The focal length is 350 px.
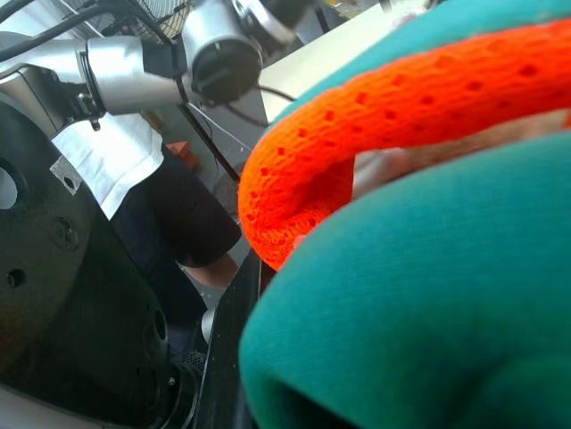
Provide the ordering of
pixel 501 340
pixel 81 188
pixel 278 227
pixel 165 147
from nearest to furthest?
pixel 501 340
pixel 278 227
pixel 81 188
pixel 165 147

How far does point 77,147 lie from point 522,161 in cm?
59.6

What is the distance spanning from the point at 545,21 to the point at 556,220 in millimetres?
29

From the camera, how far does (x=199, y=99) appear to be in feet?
1.04

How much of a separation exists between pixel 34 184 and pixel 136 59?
0.468 feet

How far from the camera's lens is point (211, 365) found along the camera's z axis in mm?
64

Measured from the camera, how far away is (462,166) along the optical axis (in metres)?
0.05

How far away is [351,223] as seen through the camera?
5.5 centimetres

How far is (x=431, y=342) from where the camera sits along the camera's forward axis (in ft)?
0.16

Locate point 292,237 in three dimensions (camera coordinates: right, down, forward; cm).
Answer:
(0.2, 0.5, 6.9)

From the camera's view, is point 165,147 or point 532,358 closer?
point 532,358

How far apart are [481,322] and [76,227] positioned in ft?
0.84

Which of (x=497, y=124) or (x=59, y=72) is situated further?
(x=59, y=72)

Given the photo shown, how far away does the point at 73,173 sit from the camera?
0.846ft

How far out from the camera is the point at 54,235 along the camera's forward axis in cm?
21.8

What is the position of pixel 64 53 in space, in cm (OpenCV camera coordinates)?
(-17.8, -13.2, 28.6)

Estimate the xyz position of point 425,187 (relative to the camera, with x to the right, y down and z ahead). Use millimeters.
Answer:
(21, -4, 52)

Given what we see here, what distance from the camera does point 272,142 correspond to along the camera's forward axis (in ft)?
0.20

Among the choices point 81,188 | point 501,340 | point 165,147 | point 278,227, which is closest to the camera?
point 501,340

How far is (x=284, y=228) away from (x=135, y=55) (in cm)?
29.6

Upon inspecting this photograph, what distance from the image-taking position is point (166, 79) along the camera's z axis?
304mm

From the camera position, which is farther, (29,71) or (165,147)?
(165,147)

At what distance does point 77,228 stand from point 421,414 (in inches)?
9.77
